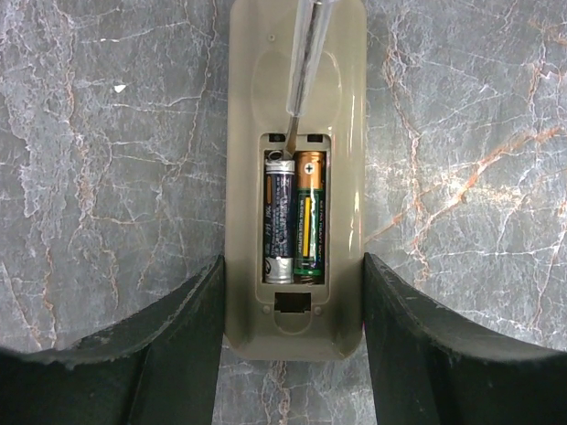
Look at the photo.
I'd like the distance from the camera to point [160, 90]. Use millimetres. 156 mm
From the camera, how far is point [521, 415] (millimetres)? 47 mm
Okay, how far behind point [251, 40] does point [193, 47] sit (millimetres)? 21 mm
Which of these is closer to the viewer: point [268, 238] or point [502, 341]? Point [502, 341]
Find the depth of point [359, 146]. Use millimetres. 138 mm
